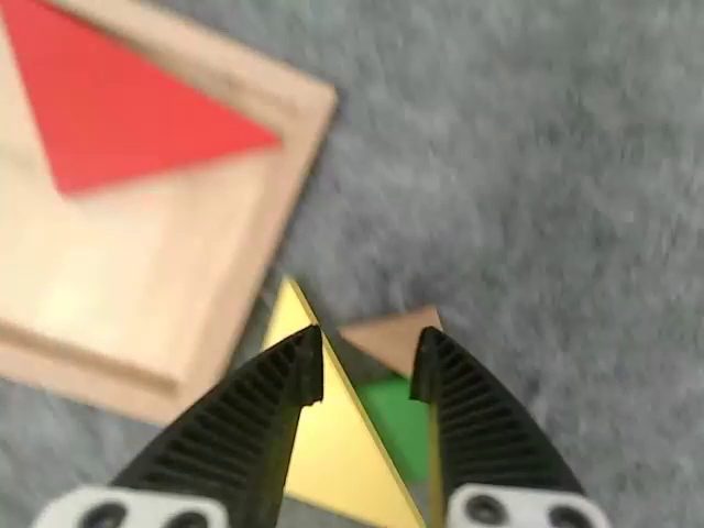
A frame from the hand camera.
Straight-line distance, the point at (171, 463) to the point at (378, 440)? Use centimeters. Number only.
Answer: 9.3
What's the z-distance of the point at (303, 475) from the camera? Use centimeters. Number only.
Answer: 16.3
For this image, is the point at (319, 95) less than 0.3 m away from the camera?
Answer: Yes.
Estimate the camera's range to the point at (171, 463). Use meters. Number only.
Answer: 0.085
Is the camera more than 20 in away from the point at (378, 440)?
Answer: No.
